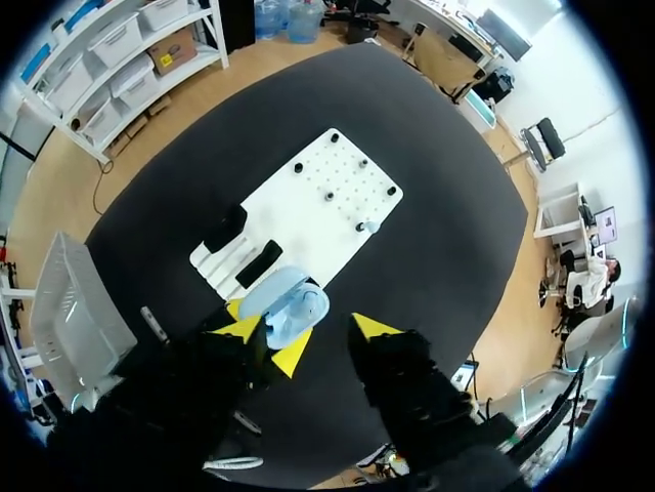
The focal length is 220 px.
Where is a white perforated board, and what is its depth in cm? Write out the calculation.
Position in the image: (314, 231)
Edges: (256, 188), (339, 271)
Span in the image = sqrt((339 - 256)**2 + (271 - 188)**2) = 117 px
Actual span ~ 15.9 cm
Distance = focal length * actual span / span in the image = 220 * 15.9 / 117 = 29.9 cm
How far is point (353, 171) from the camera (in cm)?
31.1
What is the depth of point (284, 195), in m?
0.29
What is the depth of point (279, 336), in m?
0.12
